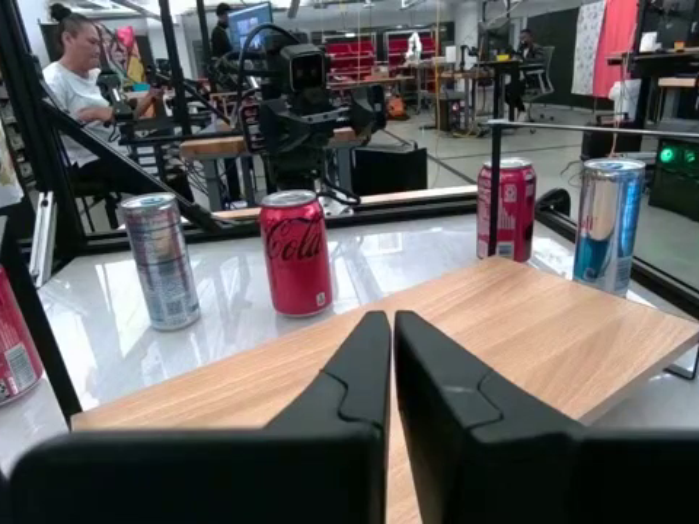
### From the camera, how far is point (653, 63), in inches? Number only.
135.7

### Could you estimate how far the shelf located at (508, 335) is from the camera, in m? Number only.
0.356

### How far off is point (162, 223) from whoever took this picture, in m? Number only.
0.463

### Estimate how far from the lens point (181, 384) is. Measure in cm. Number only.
32.4

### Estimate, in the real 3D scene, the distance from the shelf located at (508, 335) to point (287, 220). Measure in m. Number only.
0.226

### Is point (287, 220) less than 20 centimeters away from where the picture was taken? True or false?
false

